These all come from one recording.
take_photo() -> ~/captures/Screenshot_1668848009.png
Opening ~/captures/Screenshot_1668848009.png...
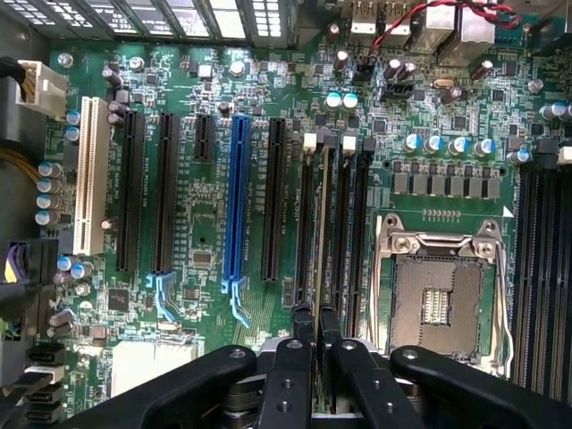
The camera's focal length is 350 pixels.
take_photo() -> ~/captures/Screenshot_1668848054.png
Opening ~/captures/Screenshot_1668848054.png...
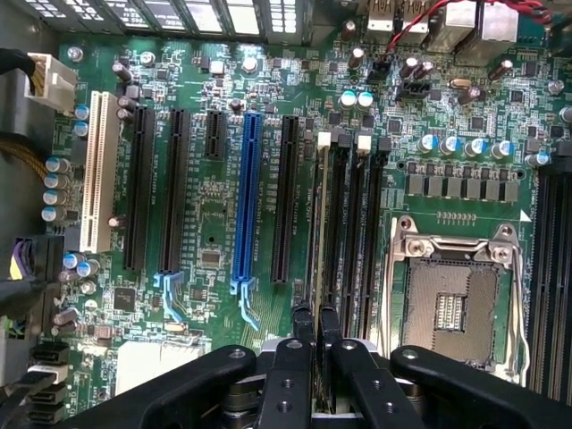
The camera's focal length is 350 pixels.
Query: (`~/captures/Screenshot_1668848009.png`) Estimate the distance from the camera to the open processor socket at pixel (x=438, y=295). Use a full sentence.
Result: The camera's distance to the open processor socket at pixel (x=438, y=295) comes out to 19.7 centimeters.
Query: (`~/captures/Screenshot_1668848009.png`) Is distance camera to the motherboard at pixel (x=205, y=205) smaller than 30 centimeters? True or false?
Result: true
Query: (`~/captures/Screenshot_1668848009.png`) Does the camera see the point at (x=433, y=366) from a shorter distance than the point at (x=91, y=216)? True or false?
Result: true
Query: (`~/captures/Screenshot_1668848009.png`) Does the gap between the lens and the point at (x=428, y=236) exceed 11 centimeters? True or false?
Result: true
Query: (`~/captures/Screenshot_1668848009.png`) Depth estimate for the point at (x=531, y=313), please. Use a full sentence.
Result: The camera's distance to the point at (x=531, y=313) comes out to 19.8 centimeters.
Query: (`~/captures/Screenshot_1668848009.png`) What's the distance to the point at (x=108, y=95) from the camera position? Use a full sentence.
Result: The camera depth at the point at (x=108, y=95) is 20.0 centimeters.
